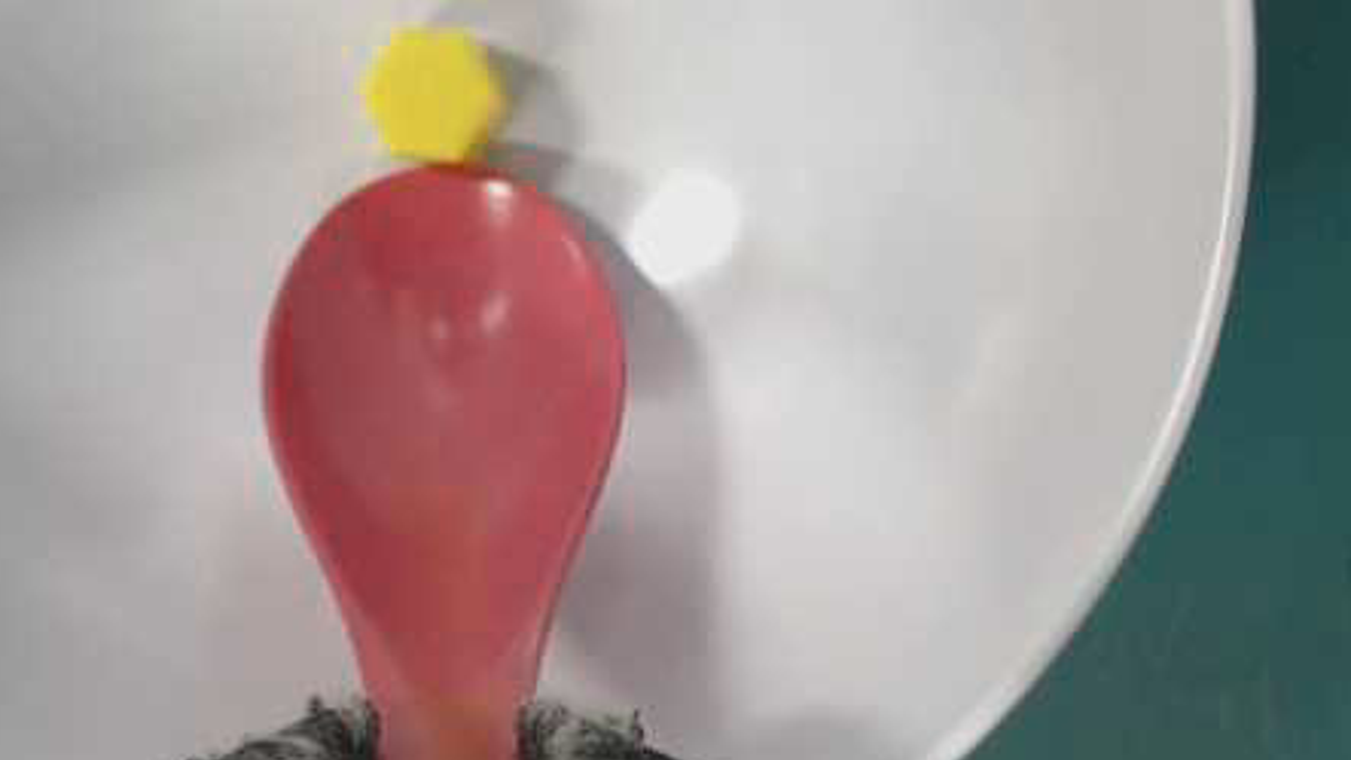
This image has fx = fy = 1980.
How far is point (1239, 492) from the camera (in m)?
0.229
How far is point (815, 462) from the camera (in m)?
0.205
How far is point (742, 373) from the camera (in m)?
0.213
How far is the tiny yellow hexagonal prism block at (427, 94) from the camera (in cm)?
20.8
